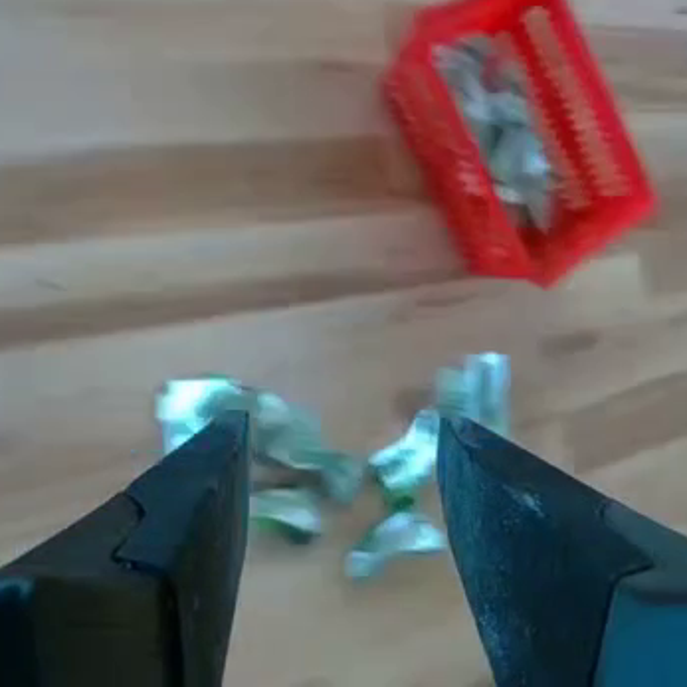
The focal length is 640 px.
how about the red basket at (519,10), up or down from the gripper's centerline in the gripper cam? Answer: up
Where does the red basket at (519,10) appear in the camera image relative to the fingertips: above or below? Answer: above
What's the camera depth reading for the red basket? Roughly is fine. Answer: approximately 373 millimeters
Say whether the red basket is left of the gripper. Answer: no
